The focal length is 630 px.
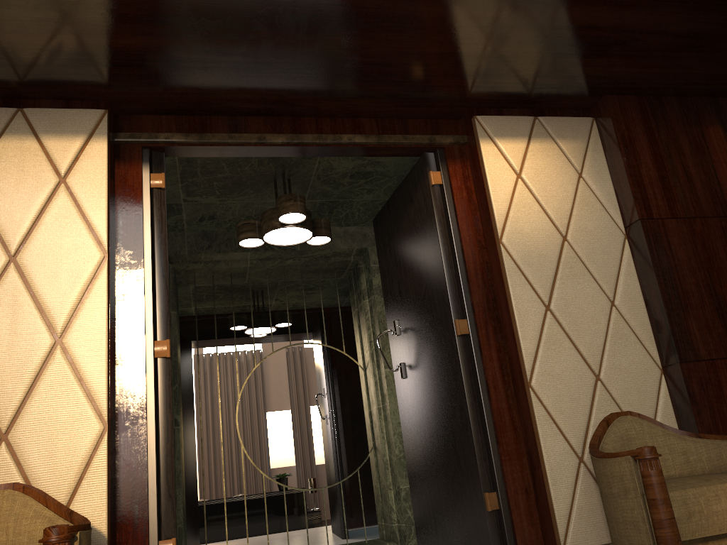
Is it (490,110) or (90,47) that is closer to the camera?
(90,47)

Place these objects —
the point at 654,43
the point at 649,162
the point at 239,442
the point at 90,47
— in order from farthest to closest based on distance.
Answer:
the point at 239,442
the point at 649,162
the point at 654,43
the point at 90,47

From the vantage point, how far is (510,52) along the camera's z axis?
8.01 ft

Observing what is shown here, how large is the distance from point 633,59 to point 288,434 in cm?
285

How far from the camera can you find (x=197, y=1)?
199 cm

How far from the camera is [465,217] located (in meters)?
2.72

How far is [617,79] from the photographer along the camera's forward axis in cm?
272

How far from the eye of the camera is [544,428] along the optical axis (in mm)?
2343

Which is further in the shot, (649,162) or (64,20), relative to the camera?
(649,162)

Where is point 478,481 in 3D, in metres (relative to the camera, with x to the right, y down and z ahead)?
(0.44, 0.80, 2.42)

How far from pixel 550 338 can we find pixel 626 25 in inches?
48.0

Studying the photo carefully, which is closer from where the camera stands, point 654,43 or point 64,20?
point 64,20

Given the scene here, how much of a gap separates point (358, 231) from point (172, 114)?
72.7 inches

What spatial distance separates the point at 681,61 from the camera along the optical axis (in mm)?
2652

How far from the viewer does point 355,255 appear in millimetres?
4271

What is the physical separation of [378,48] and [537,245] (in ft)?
3.32

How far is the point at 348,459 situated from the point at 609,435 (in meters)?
2.12

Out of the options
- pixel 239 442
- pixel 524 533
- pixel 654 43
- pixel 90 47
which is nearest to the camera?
pixel 90 47

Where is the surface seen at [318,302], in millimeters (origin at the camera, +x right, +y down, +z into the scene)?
(-310, 207, 4324)

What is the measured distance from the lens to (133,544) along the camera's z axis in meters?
2.04

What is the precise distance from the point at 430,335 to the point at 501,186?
717 millimetres

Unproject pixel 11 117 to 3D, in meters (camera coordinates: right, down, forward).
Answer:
(-1.28, -0.56, 2.28)

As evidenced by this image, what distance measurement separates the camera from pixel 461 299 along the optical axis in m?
2.63
